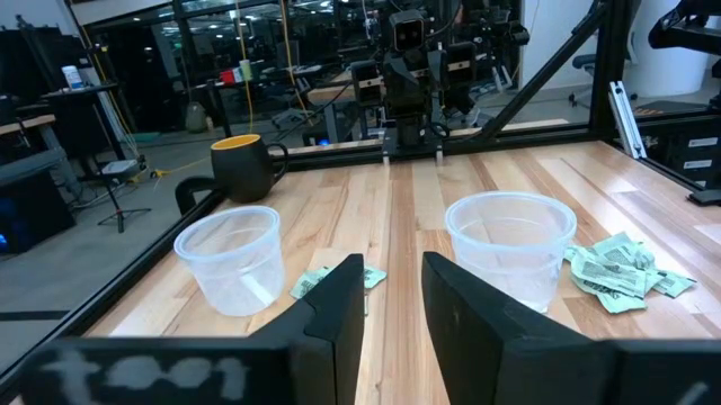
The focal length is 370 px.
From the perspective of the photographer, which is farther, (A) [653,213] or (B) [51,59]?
(B) [51,59]

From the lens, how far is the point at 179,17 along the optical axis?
4360 millimetres

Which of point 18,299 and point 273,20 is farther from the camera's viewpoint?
point 273,20

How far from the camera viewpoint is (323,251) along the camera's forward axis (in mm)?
475

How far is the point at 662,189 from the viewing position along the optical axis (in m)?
0.49

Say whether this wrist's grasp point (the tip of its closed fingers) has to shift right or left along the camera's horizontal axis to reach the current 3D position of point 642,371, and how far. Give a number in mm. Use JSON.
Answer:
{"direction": "right", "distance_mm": 17}

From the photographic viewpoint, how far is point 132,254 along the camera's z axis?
2.50 m

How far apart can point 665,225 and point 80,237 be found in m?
3.63

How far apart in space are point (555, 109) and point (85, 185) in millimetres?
4826

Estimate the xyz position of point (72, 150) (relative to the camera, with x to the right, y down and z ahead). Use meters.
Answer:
(-2.843, -0.557, 3.525)

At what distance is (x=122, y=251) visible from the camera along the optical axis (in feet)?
8.40

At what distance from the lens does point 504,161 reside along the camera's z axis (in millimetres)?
669

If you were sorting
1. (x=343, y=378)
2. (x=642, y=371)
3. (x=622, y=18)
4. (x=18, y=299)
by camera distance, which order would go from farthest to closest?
(x=18, y=299), (x=622, y=18), (x=343, y=378), (x=642, y=371)

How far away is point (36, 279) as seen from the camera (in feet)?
7.74

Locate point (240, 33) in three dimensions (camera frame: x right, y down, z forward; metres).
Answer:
(-1.452, -2.058, 4.279)

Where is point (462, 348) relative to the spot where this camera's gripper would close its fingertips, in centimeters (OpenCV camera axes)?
(1.0, 1.0, -3.5)

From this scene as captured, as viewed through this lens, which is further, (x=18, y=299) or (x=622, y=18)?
(x=18, y=299)

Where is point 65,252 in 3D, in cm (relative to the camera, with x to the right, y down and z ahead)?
(-221.4, 33.9, 268.2)

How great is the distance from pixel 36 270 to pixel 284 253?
116.17 inches

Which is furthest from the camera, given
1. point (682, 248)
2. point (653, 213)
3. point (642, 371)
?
point (653, 213)

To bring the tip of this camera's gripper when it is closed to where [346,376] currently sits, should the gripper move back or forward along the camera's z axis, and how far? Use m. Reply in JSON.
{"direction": "back", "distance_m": 0.042}

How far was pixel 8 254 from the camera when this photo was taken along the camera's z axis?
280.2cm

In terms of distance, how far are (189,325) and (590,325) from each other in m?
0.38

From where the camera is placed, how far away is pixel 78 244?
2778mm

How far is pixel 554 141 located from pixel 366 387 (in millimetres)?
640

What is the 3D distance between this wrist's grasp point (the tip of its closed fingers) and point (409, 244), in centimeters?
35.5

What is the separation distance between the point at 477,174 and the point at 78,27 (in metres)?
5.63
